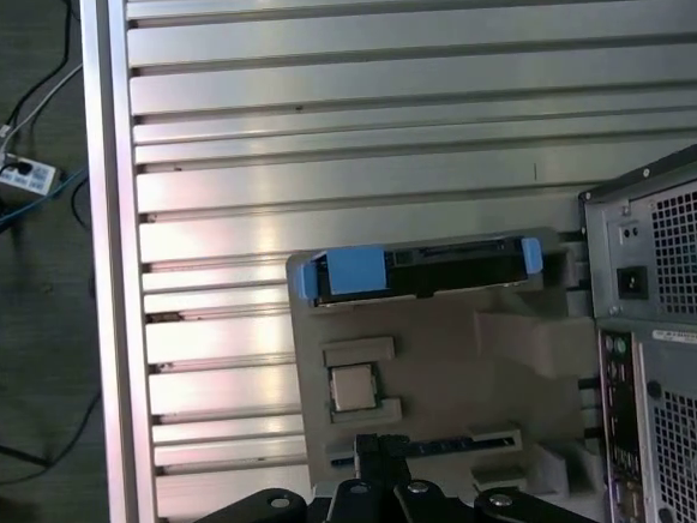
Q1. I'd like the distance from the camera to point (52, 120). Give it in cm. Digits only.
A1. 124.1

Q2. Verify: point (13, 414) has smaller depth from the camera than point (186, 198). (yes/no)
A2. No.

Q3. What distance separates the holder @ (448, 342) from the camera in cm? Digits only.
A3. 37.0

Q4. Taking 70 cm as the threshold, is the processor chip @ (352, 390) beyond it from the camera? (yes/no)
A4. No.

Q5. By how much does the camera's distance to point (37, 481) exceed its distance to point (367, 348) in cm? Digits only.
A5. 80.6

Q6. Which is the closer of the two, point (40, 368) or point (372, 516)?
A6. point (372, 516)

